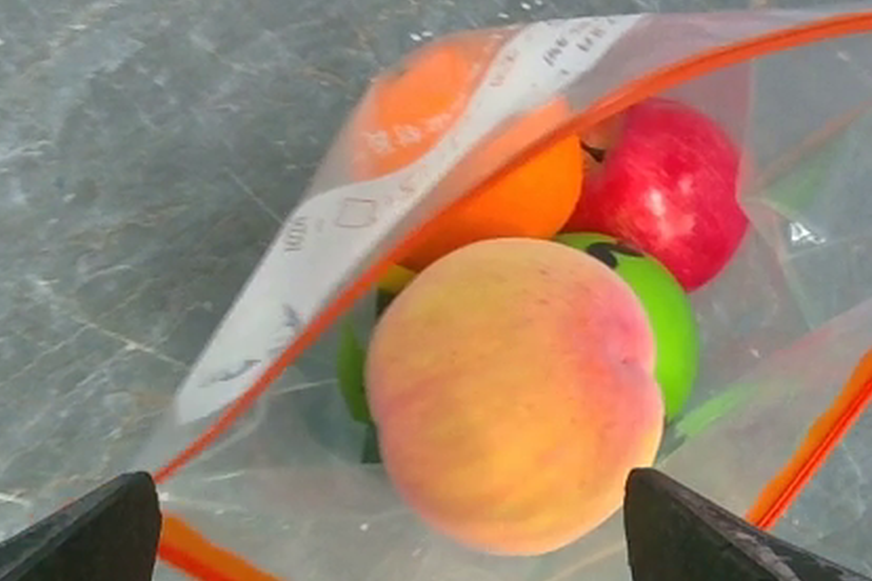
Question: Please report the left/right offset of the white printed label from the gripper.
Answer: Looks like 1.3 centimeters left.

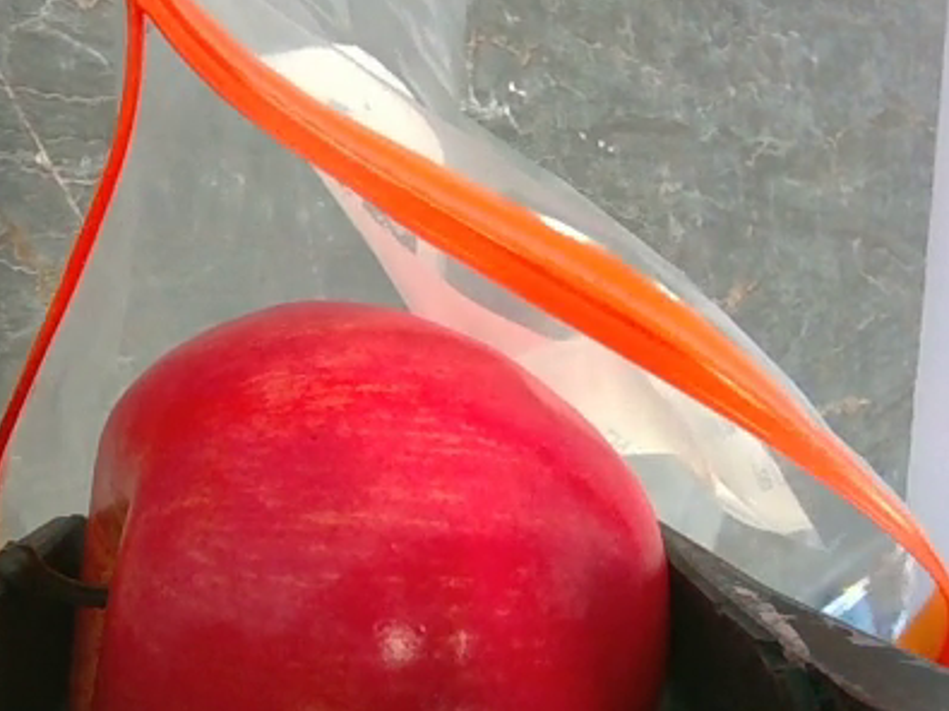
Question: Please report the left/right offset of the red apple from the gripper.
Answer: Looks like 0.2 centimeters right.

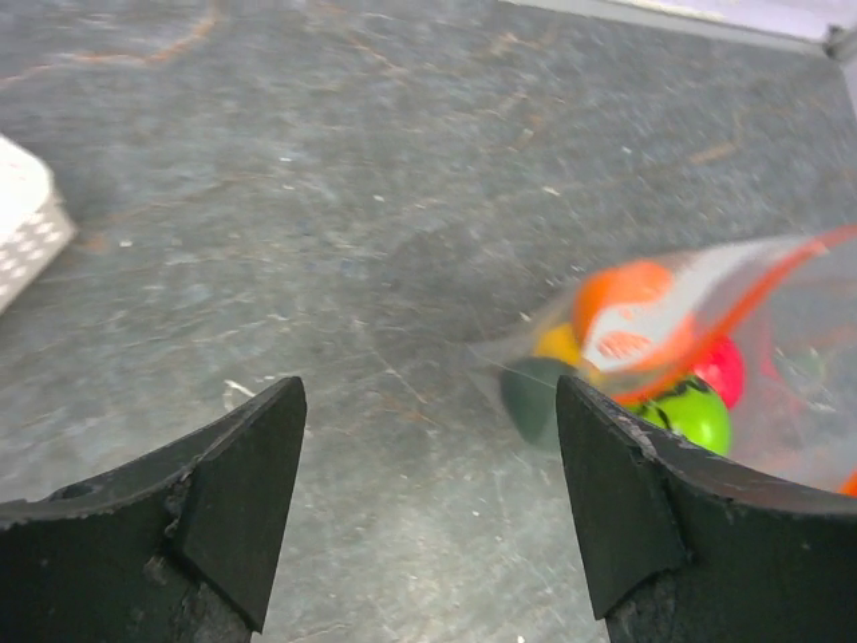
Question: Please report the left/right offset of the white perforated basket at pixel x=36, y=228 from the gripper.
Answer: Looks like 23.4 centimeters left.

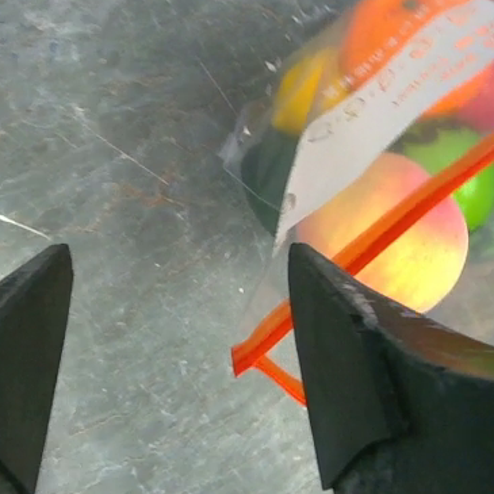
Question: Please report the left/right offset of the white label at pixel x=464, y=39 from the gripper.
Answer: Looks like 10.8 centimeters right.

